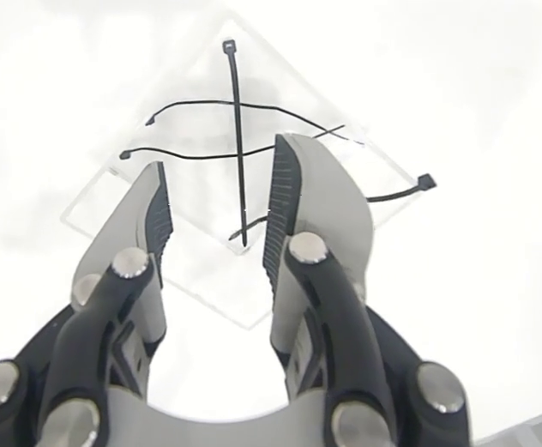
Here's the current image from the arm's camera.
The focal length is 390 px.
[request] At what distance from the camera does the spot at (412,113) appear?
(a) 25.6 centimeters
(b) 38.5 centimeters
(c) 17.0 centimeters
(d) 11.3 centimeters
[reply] c
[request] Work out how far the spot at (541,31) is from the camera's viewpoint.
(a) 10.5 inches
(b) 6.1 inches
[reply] b
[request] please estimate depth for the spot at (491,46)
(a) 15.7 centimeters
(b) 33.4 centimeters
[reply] a
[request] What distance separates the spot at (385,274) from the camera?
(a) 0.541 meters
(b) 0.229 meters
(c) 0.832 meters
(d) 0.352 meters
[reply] b
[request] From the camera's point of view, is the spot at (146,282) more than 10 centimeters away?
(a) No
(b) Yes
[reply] a
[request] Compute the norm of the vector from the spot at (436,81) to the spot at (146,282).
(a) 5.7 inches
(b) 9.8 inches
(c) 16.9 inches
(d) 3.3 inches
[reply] a
